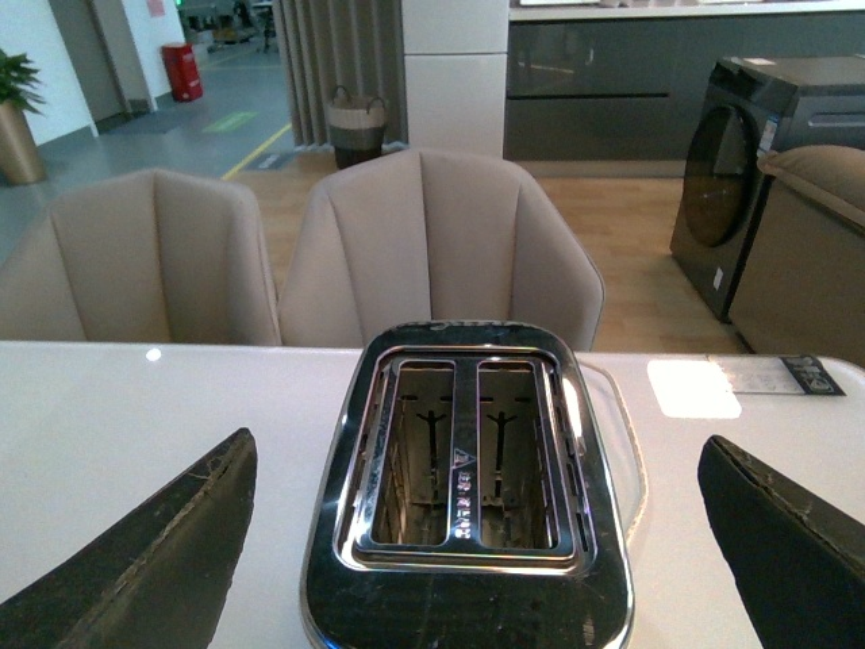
Along the gripper's forward direction, how far do the fingertips have left to the chrome toaster at x=466, y=530 in cm? Number only.

9.8

